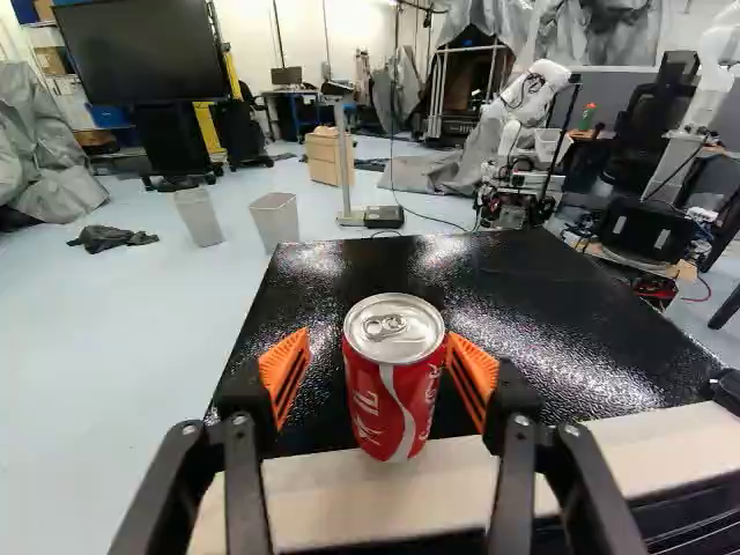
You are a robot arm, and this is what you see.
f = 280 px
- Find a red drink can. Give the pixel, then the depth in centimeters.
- column 393, row 398, 14.8cm
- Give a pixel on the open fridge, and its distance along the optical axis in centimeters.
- The camera can't see the open fridge from here.
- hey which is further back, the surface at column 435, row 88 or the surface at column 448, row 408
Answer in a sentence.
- The surface at column 435, row 88 is further.
